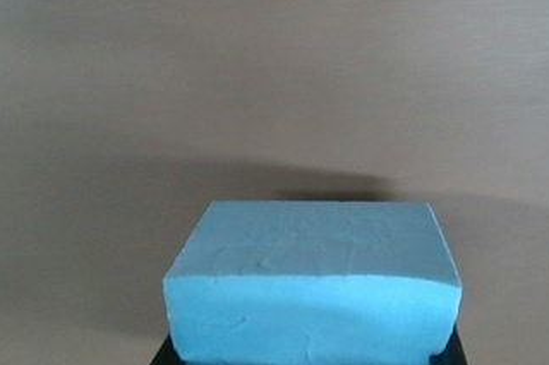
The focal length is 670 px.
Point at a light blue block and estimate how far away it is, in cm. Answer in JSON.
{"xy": [313, 309], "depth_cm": 13.1}
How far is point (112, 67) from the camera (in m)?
0.206
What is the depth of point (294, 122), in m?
0.209
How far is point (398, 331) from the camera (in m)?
0.132
